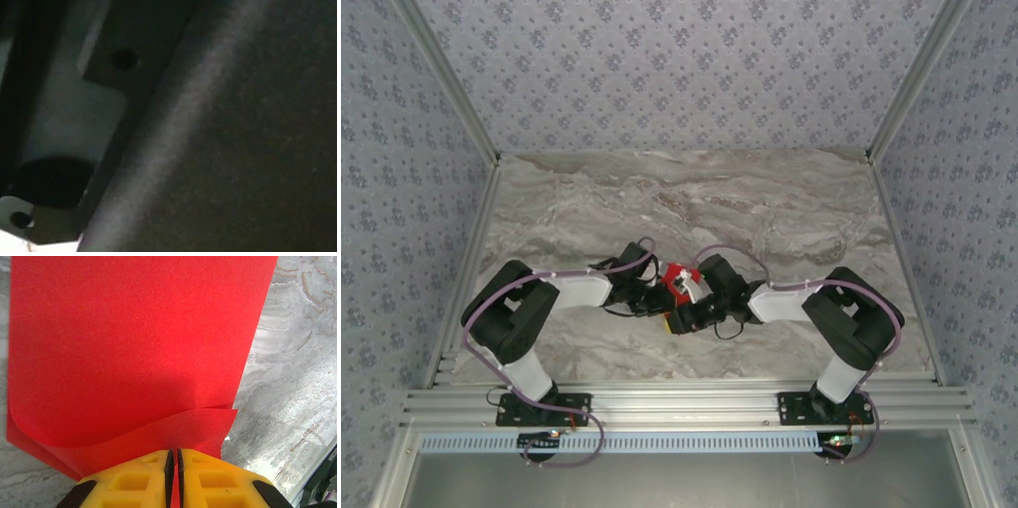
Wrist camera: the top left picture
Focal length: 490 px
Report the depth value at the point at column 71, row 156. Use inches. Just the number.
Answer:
2.4
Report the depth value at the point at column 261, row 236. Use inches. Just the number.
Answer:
2.1
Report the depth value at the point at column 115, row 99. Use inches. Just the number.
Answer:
2.2
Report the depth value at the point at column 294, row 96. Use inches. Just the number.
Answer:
1.8
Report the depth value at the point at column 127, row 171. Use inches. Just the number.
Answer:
2.1
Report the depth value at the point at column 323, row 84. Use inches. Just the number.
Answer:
1.7
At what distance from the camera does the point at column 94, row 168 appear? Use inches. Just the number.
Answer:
2.4
